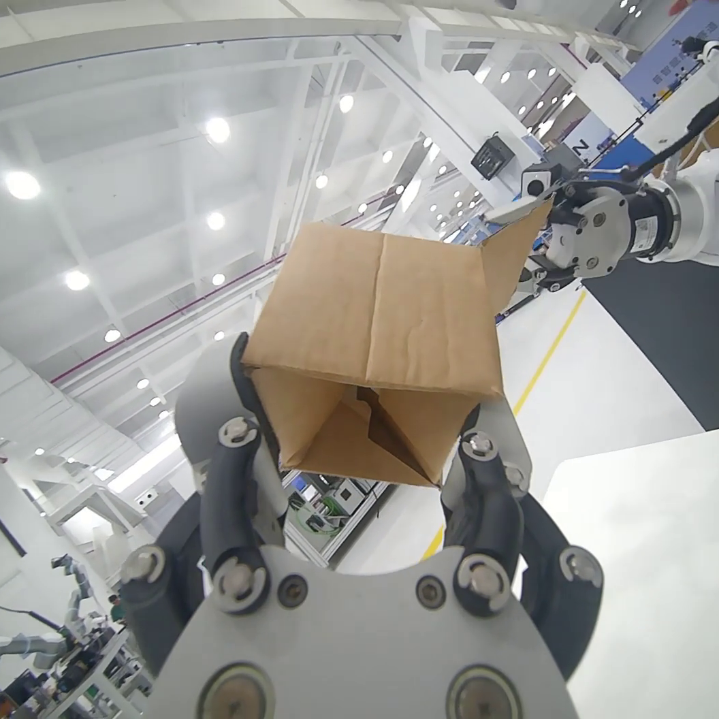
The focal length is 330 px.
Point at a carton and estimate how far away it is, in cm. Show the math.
Location: (376, 320)
Edge pixels: (268, 298), (499, 356)
Apparent size = √((499 - 268)² + (356 - 298)²) = 238 px
Real size ≈ 8.4 cm
Depth = focal length × real size / apparent size = 330 × 8.4 / 238 = 11.6 cm
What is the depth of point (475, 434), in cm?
9.8
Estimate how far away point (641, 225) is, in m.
0.29
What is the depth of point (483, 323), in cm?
11.8
